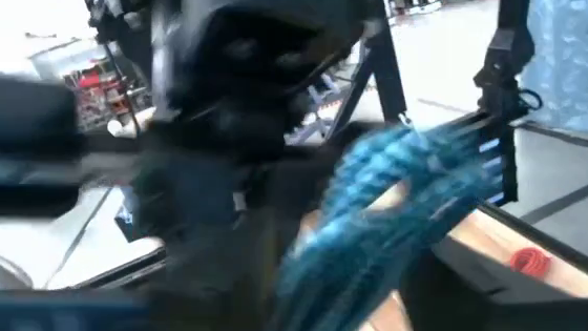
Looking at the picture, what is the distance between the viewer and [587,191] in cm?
175.4

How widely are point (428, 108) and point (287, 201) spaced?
128.61 inches

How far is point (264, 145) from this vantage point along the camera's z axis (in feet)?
0.460

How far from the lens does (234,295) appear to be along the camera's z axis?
0.219 ft

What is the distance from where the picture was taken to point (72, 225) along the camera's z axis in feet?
11.709

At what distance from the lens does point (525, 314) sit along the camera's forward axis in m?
0.049

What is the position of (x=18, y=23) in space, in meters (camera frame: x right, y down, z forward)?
(-3.157, -1.625, 3.965)

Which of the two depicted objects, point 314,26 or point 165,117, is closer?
point 314,26

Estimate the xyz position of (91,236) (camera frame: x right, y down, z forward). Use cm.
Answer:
(-184.5, 65.3, 312.4)

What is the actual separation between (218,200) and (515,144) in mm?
778

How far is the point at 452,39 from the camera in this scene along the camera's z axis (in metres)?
4.285

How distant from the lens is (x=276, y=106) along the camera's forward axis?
0.141 metres

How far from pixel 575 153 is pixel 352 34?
104.21 inches

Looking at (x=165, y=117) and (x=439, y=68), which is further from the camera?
(x=439, y=68)

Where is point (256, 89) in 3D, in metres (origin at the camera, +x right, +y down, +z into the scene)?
(-0.015, -0.030, 0.136)

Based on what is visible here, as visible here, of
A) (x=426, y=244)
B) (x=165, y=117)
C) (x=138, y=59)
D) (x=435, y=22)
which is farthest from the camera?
(x=435, y=22)

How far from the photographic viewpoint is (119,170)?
0.409 feet

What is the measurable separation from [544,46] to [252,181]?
9.403ft

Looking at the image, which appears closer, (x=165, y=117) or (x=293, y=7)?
(x=293, y=7)

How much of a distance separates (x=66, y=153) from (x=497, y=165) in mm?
786

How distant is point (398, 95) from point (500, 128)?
255 millimetres

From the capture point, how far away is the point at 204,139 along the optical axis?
0.129 m

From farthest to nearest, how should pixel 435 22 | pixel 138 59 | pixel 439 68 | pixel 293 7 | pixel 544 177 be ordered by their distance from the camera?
pixel 435 22
pixel 439 68
pixel 544 177
pixel 138 59
pixel 293 7
